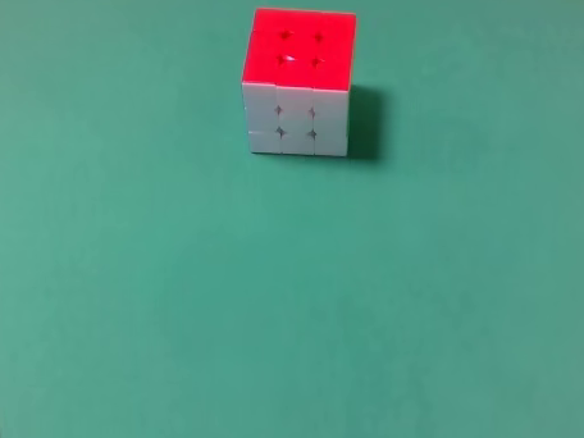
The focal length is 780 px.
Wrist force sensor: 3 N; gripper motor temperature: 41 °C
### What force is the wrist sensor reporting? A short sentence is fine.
The wrist force sensor reads 3 N.

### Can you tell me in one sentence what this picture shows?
A puzzle cube with a red top and a whitish front face sits near the top of the view on a plain, otherwise empty surface.

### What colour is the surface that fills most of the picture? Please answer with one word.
Green

### What's the 3D distance point x=121, y=328 to point x=142, y=223?
Best guess: 6.3 cm.

### If I drew a straight line from the cube at x=300, y=82 to point x=309, y=153, how long would it be?
Somewhere around 5.3 cm.

### how far between point x=511, y=434 and point x=39, y=165
Around 29.0 cm, point to point.

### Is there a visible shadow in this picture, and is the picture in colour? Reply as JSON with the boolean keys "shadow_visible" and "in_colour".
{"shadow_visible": true, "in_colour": true}

